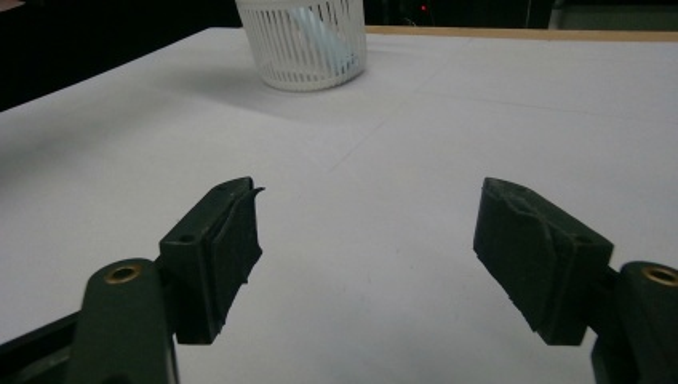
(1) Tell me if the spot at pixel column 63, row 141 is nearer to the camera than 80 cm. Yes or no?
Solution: Yes
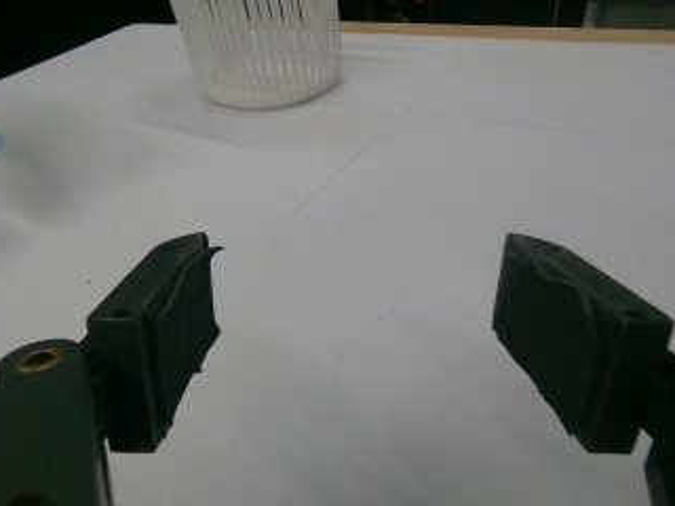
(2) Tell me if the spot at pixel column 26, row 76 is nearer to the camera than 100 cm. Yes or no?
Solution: Yes
